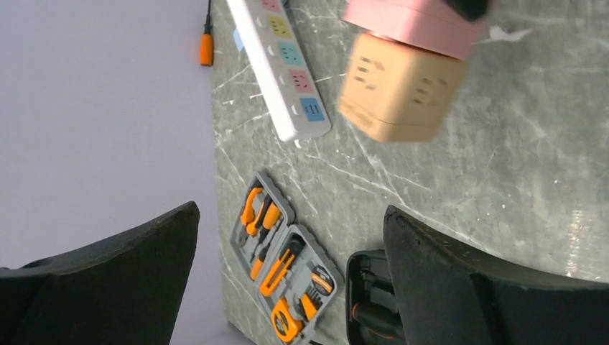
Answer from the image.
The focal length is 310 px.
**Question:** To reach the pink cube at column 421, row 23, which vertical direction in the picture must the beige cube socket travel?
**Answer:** up

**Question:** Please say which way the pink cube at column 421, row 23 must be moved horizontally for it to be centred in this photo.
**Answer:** left

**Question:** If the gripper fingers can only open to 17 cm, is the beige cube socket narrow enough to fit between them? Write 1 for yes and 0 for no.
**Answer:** 1

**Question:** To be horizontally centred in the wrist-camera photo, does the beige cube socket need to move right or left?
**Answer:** left

